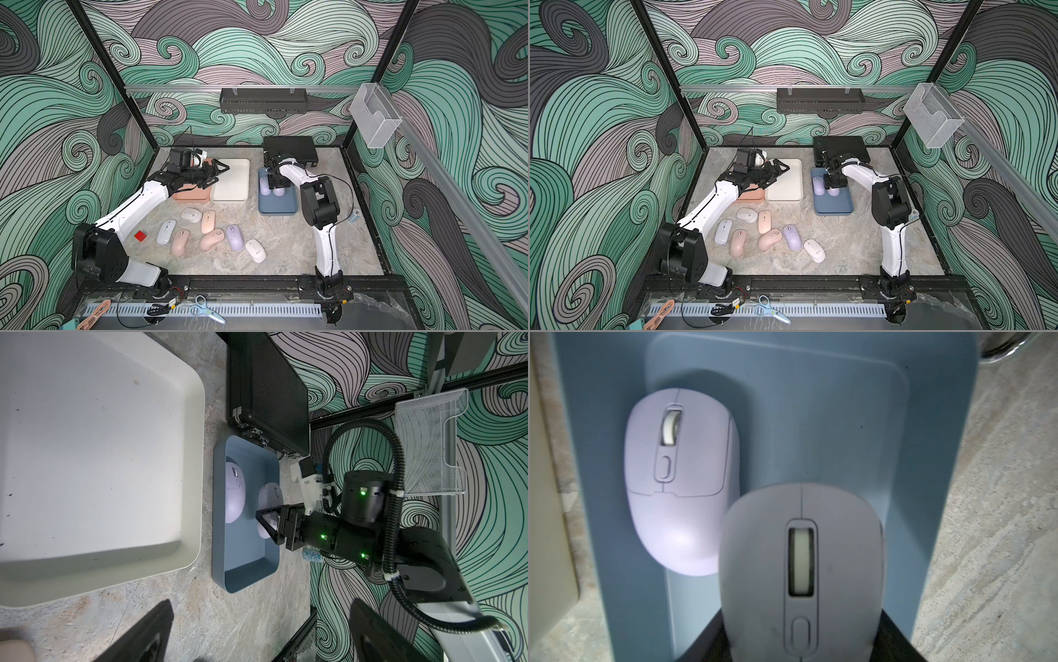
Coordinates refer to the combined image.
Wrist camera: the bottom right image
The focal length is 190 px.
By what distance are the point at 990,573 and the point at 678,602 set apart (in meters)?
0.276

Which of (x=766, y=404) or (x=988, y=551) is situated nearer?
(x=766, y=404)

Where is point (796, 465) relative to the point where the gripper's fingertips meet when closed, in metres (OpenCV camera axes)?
(-0.001, -0.071, 0.037)

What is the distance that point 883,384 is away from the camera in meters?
0.125

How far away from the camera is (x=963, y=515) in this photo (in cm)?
15.6

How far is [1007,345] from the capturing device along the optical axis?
0.386 feet

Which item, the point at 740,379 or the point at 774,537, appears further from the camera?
the point at 740,379

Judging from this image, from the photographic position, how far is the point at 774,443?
5.01 inches

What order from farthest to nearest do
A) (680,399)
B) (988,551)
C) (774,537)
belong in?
(988,551) → (680,399) → (774,537)

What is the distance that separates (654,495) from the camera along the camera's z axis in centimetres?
9.6

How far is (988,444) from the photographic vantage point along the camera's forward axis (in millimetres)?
143

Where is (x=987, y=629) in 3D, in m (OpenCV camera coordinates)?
(0.194, 0.128, 0.189)

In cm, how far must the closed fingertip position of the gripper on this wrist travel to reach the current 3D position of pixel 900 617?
10.3

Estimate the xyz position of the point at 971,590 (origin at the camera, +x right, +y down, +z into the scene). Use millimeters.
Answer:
(164, 84, 175)

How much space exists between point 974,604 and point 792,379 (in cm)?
24.9

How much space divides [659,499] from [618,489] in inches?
1.01

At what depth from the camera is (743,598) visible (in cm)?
6.2

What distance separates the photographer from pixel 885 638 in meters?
0.067

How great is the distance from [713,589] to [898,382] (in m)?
0.196

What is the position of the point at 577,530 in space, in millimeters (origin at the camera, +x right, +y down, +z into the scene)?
(-154, 23, 130)

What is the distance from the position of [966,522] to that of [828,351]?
0.551 ft

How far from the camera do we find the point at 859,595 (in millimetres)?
61

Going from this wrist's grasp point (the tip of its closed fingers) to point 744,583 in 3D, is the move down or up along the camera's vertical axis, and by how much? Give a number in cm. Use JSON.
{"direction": "up", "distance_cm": 2.3}

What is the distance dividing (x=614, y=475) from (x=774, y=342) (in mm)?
112

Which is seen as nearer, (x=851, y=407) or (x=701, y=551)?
(x=701, y=551)

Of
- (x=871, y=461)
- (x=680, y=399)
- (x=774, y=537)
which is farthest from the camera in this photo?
(x=871, y=461)

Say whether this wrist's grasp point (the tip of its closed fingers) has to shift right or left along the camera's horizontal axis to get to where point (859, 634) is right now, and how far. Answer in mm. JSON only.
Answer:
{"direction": "right", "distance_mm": 20}
